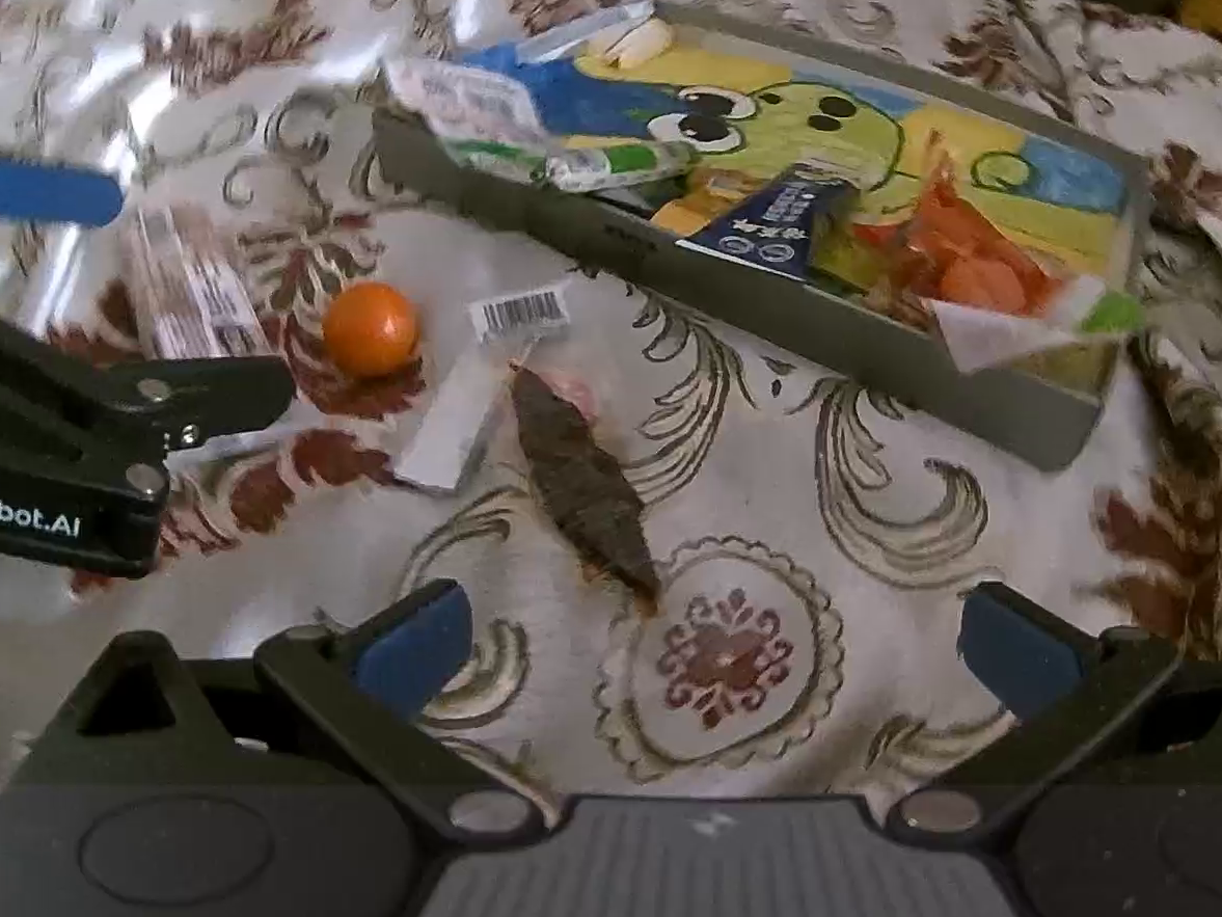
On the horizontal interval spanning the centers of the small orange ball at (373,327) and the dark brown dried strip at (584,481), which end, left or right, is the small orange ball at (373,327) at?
left
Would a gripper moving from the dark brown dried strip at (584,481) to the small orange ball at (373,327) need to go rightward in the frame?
no
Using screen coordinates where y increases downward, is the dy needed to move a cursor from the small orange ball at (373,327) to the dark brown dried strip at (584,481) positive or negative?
positive
